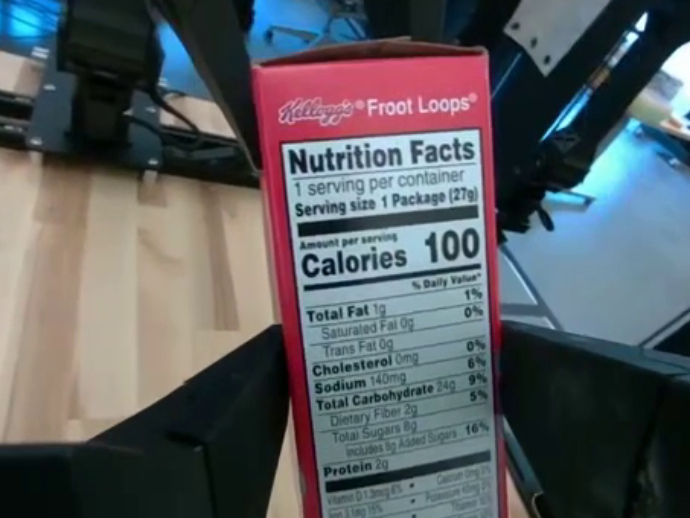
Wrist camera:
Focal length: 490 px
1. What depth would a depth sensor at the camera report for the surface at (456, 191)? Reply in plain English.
In camera coordinates, the surface at (456, 191) has a depth of 96mm.
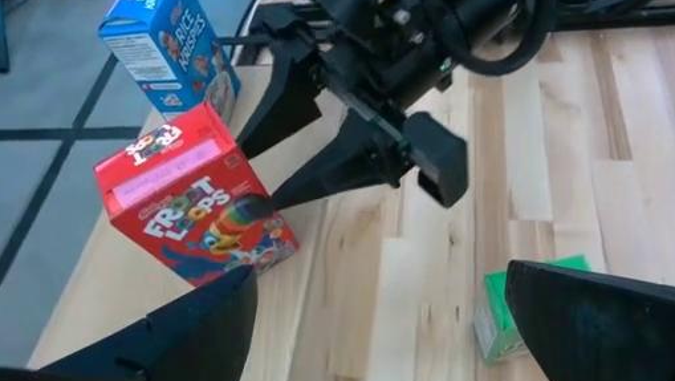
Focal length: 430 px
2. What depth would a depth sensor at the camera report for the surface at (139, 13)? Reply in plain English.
In camera coordinates, the surface at (139, 13) has a depth of 300mm.
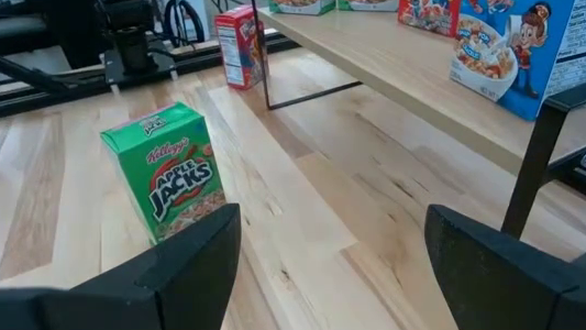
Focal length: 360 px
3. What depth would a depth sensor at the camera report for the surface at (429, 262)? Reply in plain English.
In camera coordinates, the surface at (429, 262) has a depth of 300mm.
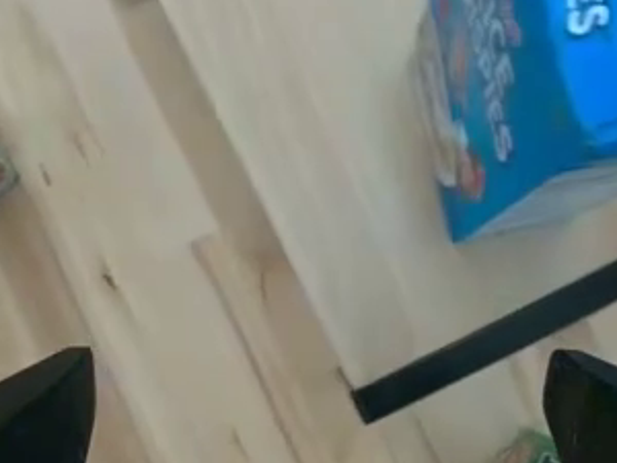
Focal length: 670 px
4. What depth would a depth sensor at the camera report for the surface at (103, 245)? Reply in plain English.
In camera coordinates, the surface at (103, 245) has a depth of 393mm.
